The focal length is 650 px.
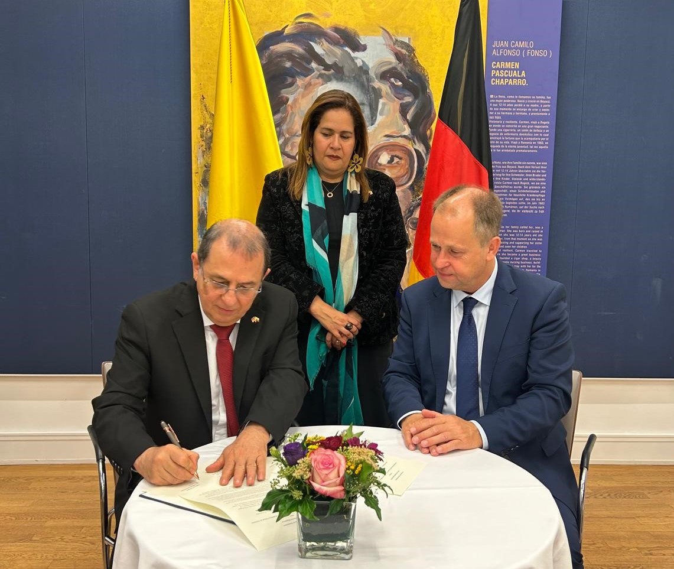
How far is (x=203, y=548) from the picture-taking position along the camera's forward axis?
56.7 inches

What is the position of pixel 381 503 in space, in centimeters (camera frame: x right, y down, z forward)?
(11, 56, 167)

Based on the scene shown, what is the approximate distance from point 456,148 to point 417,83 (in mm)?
589

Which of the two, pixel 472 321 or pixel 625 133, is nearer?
pixel 472 321

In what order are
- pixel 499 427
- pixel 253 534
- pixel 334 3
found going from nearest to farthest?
pixel 253 534
pixel 499 427
pixel 334 3

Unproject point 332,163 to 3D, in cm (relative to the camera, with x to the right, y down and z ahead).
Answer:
(-2, -55, 300)

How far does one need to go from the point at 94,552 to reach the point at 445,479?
2163 mm

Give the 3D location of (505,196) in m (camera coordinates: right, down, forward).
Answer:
(1.09, -0.57, 4.20)

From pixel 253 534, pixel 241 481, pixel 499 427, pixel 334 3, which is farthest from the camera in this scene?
pixel 334 3

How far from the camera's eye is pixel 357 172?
10.1ft

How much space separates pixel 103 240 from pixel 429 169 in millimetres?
2089

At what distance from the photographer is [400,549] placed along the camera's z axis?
1.46 m

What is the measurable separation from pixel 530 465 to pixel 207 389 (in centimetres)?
115

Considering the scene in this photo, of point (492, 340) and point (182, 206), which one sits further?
point (182, 206)

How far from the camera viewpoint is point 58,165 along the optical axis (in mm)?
4062

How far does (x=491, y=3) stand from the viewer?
4004 mm

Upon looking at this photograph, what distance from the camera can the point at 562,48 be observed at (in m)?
4.11

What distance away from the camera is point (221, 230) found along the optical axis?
2100mm

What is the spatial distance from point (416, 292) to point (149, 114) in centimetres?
236

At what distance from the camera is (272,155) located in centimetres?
376

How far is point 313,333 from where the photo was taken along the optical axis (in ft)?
9.93

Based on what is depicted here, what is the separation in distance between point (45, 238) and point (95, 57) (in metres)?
1.16

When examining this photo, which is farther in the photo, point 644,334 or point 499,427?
point 644,334
